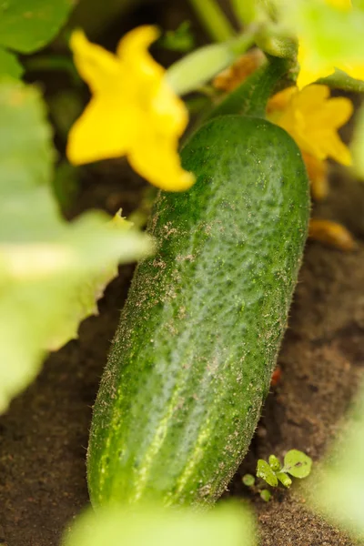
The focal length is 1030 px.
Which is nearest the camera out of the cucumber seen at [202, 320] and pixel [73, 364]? cucumber seen at [202, 320]
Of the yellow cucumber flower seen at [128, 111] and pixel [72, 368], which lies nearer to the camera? yellow cucumber flower seen at [128, 111]
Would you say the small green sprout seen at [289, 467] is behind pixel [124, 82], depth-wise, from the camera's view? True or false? true
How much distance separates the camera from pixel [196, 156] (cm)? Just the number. 30.9
